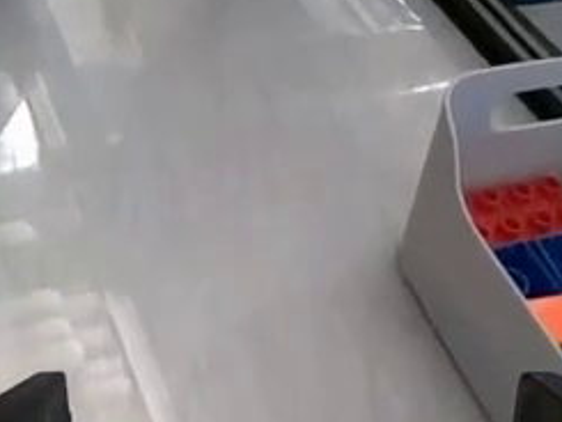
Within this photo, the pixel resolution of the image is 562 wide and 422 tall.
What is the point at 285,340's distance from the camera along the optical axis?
0.951 ft

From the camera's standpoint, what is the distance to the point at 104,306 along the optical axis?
0.939 feet

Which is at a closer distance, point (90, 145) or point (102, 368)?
point (102, 368)

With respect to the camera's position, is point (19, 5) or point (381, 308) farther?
point (19, 5)

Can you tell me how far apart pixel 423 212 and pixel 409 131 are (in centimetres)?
10.5

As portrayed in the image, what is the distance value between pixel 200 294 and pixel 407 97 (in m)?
0.178

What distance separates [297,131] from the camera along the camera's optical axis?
379 millimetres

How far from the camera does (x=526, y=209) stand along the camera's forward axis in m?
0.329

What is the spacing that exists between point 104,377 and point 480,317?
137 millimetres

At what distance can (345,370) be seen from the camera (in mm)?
285

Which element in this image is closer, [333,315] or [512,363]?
[512,363]

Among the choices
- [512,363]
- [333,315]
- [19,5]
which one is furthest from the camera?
[19,5]

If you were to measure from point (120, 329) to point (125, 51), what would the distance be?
0.179 metres

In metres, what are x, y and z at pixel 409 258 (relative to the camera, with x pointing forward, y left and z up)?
(0.312, -0.052, -0.020)

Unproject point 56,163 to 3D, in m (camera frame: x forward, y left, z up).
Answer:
(0.336, 0.103, 0.021)

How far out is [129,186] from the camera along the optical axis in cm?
33.3

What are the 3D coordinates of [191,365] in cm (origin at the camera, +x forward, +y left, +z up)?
(27.5, 3.4, -5.8)

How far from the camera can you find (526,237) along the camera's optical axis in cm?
31.7

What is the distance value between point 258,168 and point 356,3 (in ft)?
0.543

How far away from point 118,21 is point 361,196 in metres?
0.174

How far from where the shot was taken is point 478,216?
322 mm

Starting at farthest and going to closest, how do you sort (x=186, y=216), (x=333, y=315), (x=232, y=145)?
1. (x=232, y=145)
2. (x=186, y=216)
3. (x=333, y=315)

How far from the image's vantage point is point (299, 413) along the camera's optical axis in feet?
0.880
